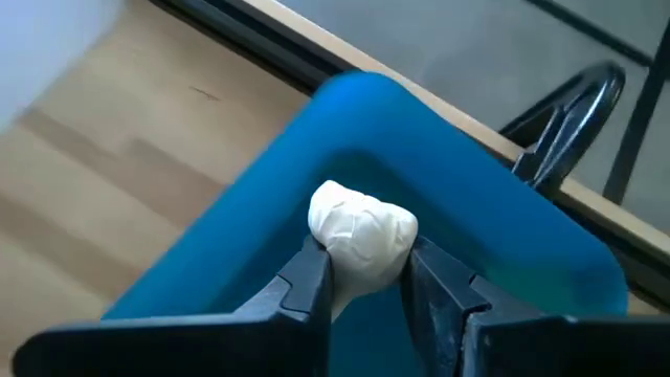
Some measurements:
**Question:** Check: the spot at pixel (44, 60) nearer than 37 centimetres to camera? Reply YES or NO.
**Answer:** YES

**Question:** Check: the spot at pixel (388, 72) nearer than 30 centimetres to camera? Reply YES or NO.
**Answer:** YES

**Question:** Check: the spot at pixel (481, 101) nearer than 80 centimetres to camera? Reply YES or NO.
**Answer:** NO

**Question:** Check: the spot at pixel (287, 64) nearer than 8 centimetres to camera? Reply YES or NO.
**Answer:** NO

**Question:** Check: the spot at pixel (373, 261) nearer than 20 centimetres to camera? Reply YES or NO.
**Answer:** YES

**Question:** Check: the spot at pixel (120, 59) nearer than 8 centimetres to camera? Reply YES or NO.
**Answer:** NO

